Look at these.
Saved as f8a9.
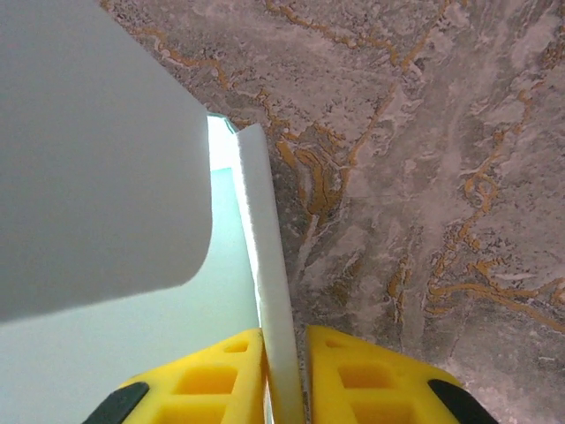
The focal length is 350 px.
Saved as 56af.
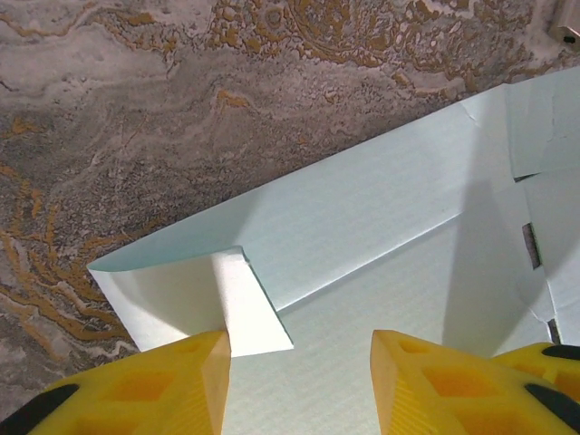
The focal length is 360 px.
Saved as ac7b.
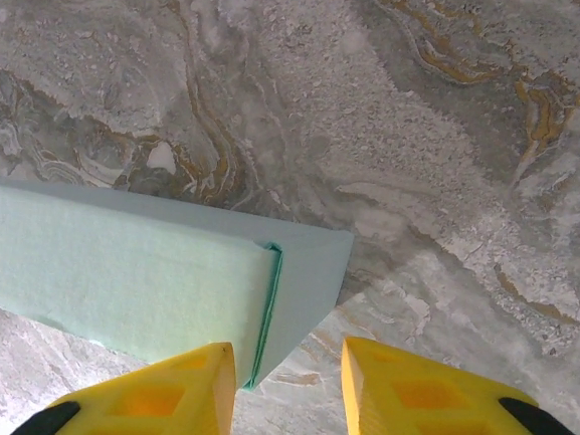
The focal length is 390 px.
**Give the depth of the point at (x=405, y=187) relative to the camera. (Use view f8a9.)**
0.11 meters.

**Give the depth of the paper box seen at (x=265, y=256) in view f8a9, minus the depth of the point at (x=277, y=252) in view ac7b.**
-0.02 meters.

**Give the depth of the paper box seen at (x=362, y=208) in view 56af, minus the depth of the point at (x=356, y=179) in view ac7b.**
-0.08 meters.

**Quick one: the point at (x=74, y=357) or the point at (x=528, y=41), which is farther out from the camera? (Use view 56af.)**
The point at (x=528, y=41).

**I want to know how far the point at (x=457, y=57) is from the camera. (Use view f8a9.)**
0.11 meters.

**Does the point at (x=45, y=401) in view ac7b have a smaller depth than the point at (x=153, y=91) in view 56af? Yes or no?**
No.

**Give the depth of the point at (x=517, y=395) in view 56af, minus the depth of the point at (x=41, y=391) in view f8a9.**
-0.06 meters.

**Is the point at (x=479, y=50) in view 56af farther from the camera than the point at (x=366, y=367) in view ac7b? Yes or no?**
Yes.

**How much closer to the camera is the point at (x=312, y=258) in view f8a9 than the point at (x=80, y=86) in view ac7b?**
0.14 meters.

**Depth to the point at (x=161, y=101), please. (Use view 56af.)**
0.10 meters.

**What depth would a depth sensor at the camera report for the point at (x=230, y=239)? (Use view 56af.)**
0.11 meters.

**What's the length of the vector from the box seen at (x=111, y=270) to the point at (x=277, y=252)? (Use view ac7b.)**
0.05 meters.

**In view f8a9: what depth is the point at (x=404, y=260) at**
0.11 meters.

